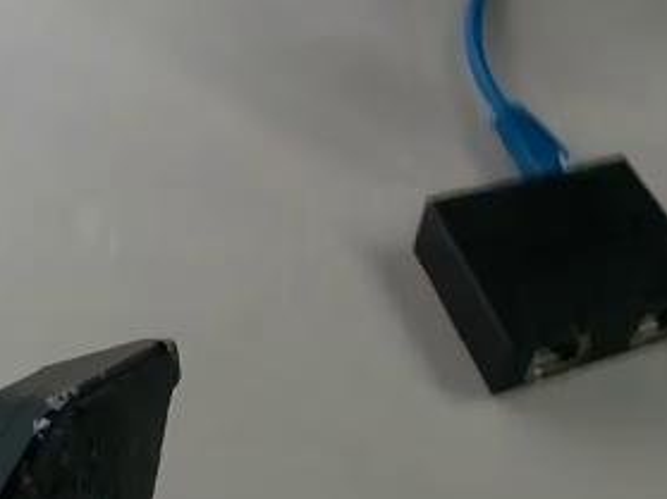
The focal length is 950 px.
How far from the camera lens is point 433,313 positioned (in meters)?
0.203

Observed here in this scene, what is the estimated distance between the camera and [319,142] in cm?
23.3

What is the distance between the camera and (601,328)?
0.192 metres

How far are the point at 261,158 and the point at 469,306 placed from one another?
6.4cm

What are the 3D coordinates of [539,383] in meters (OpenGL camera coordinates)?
(0.043, -0.028, -0.193)

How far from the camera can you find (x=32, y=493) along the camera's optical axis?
68mm

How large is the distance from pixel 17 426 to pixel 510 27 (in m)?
0.224

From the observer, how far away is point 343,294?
8.00 inches

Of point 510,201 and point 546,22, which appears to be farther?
point 546,22

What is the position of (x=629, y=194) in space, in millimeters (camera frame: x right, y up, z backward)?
(69, 13, -215)

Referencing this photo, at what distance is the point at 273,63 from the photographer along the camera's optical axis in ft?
0.821

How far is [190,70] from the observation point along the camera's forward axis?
24.6cm

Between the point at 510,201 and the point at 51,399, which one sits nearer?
the point at 51,399

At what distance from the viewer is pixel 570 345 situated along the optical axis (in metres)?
0.191

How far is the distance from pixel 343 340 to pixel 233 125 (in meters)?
0.067

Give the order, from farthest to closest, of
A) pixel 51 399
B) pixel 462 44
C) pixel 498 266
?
pixel 462 44 > pixel 498 266 > pixel 51 399

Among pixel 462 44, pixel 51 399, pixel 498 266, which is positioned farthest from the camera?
pixel 462 44

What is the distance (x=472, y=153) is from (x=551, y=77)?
0.133ft

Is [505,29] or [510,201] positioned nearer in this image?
[510,201]

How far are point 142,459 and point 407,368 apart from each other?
0.352 ft

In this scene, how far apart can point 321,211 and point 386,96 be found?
0.145 feet

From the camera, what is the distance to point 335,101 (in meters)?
0.243

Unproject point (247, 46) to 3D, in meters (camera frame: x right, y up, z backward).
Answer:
(-0.022, 0.053, -0.254)
